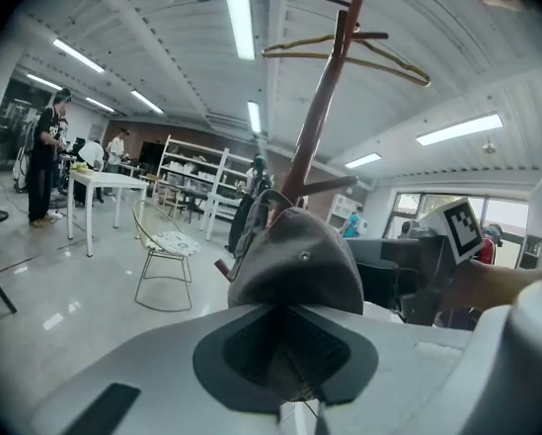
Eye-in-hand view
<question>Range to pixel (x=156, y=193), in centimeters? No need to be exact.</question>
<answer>Approx. 406 cm</answer>
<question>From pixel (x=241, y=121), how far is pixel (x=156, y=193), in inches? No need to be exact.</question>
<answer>Approx. 131 in</answer>
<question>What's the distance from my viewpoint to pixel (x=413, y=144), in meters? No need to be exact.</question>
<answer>Approx. 1.96 m</answer>
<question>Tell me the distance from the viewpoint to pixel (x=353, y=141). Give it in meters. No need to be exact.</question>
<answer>Approx. 2.94 m</answer>
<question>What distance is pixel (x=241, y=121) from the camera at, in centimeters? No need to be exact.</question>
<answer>Approx. 373 cm</answer>
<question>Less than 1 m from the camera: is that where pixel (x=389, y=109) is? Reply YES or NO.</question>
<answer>NO</answer>
